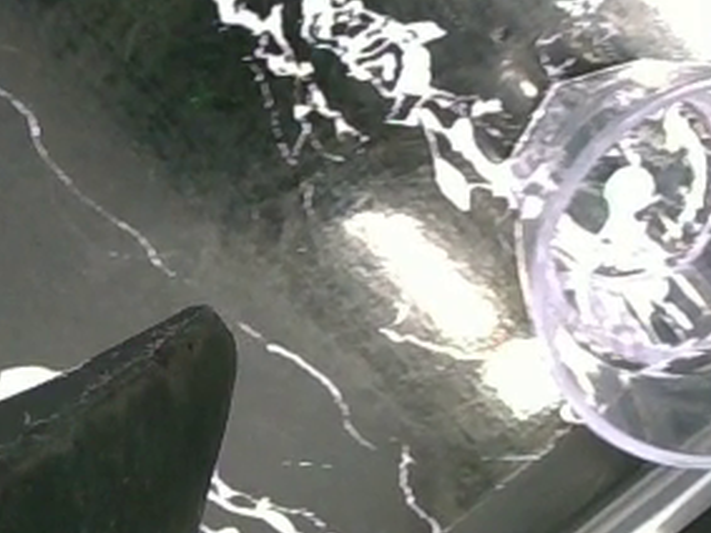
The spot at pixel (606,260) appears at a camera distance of 277 millimeters.
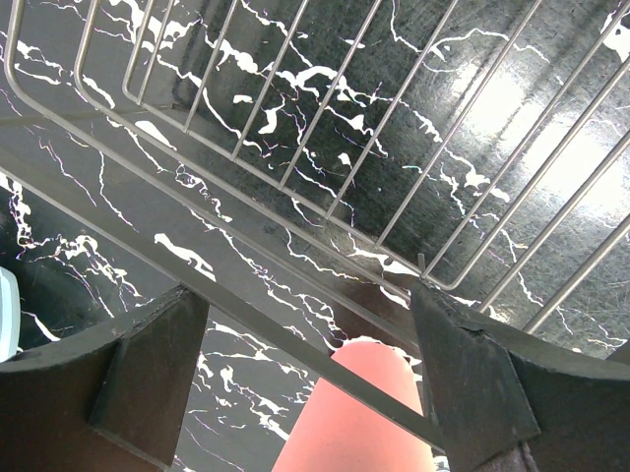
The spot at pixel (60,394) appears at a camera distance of 62 millimeters.
